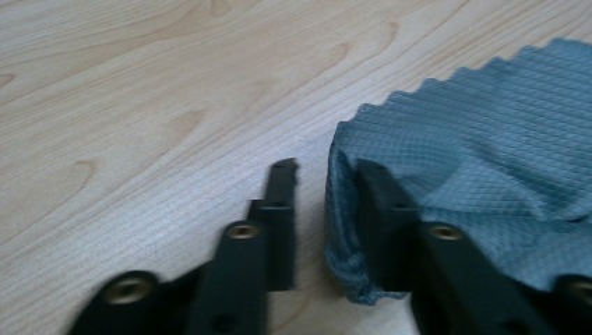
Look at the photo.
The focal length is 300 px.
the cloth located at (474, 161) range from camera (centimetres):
12.0
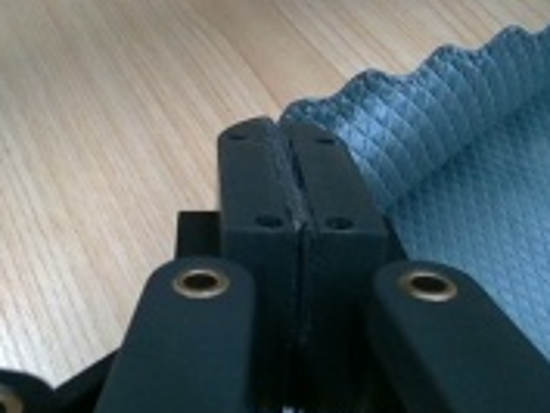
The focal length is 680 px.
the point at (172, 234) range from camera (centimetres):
15.9
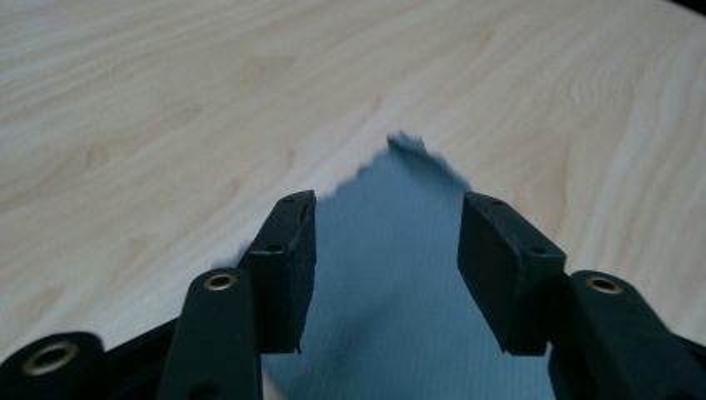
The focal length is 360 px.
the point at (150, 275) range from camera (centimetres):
15.1
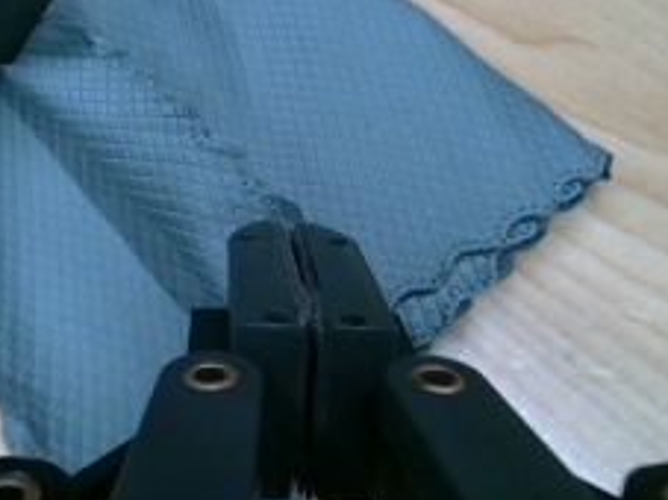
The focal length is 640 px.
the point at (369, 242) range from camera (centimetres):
11.8
